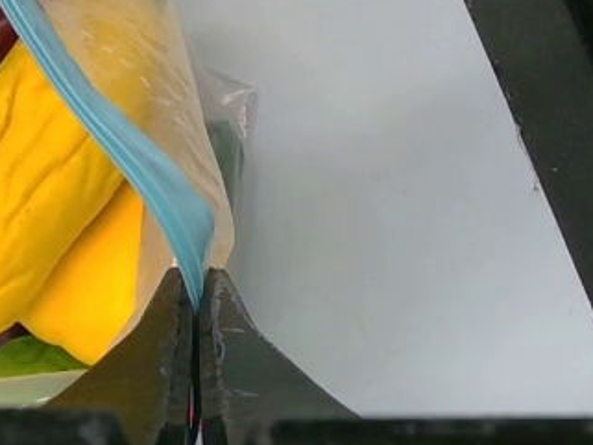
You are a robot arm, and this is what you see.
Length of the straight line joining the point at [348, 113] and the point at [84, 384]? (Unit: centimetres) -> 24.6
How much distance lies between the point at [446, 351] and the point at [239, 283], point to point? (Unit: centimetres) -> 9.6
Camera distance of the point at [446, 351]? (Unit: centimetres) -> 32.1
